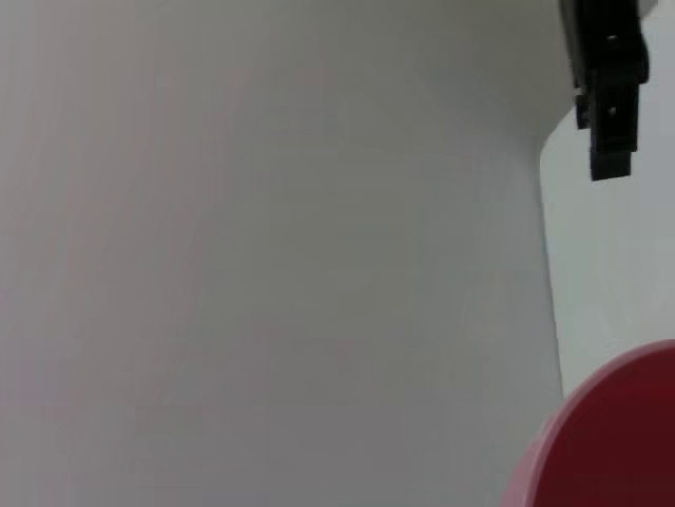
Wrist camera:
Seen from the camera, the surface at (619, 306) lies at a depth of 495 mm.
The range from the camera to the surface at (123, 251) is 466 mm.
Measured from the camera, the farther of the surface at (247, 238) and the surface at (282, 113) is the surface at (282, 113).
